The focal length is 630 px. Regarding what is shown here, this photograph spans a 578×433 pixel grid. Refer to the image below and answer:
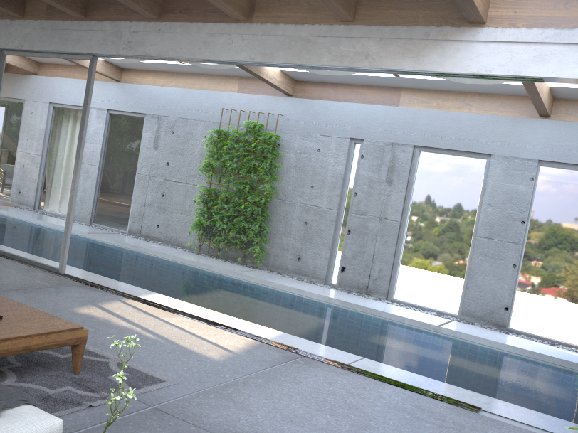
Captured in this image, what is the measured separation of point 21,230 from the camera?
26.8ft

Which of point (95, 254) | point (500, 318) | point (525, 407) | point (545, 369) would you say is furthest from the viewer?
point (95, 254)

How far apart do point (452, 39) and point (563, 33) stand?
849mm

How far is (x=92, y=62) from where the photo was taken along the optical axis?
301 inches

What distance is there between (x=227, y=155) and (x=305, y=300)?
11.2 feet

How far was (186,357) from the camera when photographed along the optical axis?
17.3ft

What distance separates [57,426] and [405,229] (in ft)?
26.4

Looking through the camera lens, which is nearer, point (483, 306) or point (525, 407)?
point (525, 407)

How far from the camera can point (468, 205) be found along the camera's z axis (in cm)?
956

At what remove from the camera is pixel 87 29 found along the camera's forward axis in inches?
295

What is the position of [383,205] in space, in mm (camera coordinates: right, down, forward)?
(1500, -170, 10130)

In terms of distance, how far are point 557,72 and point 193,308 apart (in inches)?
175

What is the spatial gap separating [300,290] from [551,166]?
4010 millimetres

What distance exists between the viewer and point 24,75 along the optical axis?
825 cm

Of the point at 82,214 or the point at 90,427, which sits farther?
the point at 82,214

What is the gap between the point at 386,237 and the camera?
397 inches

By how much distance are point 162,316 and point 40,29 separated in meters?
4.14

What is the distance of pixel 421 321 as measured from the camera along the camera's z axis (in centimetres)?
881

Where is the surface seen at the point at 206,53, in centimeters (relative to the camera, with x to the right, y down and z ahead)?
(-88, -172, 662)

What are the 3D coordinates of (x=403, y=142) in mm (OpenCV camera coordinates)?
(1793, -1165, 10008)

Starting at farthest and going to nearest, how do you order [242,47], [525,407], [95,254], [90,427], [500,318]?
[95,254], [500,318], [242,47], [525,407], [90,427]

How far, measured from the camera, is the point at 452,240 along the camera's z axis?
31.7ft

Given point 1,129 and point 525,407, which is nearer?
point 525,407
